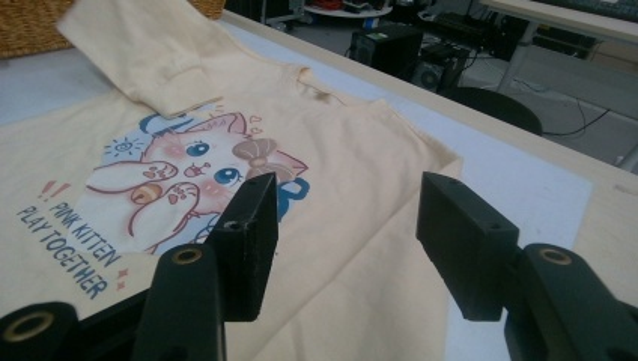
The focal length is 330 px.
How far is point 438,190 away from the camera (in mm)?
91

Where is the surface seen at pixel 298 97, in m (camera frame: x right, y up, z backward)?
(-0.024, 0.101, -0.402)

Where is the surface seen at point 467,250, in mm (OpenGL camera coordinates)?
(35, -17, -77)

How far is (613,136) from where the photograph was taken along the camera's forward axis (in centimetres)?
171.9

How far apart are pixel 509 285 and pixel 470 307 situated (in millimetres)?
11

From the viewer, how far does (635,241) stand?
0.906ft

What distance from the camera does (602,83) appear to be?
133.0 cm

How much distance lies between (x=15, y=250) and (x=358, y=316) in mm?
228

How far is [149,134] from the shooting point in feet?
1.061

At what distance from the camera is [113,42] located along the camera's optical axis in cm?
37.9

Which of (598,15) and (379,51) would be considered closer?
(598,15)

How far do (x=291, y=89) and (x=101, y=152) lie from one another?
0.221m

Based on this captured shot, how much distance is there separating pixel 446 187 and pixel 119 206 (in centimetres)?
24.8

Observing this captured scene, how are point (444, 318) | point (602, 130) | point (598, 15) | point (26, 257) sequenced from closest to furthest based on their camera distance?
1. point (444, 318)
2. point (26, 257)
3. point (598, 15)
4. point (602, 130)

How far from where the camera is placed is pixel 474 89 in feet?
3.338

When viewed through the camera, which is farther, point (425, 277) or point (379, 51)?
point (379, 51)

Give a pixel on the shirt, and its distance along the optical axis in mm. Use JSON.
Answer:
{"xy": [346, 151], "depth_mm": 324}

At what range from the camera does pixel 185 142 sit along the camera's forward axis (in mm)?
318
